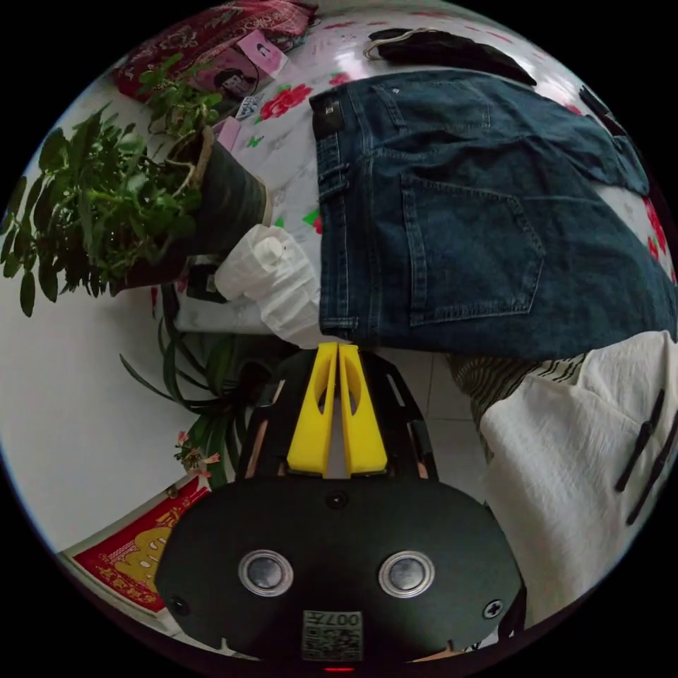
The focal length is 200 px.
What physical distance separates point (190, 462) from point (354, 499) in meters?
0.57

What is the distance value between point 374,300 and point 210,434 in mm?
559

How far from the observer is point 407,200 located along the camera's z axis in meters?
0.16

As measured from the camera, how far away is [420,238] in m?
0.17

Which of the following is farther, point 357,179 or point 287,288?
point 287,288

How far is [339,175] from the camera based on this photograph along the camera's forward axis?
0.20 meters

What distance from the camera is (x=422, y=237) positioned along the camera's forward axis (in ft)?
0.56

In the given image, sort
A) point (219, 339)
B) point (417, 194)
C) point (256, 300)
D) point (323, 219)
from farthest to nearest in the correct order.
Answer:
point (219, 339)
point (256, 300)
point (323, 219)
point (417, 194)

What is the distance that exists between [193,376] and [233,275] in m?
0.41

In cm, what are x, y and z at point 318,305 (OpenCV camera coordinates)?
(-2.8, -5.0, 24.8)

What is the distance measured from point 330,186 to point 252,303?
0.21 meters

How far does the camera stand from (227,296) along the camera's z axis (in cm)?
28.2

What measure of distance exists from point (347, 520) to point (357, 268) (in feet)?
0.73

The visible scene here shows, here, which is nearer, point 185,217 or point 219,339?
point 185,217

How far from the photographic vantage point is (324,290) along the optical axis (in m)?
0.24

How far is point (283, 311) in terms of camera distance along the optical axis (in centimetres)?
27.1

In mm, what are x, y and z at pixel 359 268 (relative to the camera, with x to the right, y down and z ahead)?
(21, -86, 215)

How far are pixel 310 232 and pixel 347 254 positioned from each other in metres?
0.07

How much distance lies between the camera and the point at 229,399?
1.838 ft

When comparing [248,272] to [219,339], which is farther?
[219,339]

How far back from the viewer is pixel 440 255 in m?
0.17

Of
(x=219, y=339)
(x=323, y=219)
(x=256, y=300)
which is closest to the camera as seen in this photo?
(x=323, y=219)

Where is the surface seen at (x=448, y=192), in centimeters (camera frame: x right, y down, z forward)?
(11.0, -15.5, 14.8)
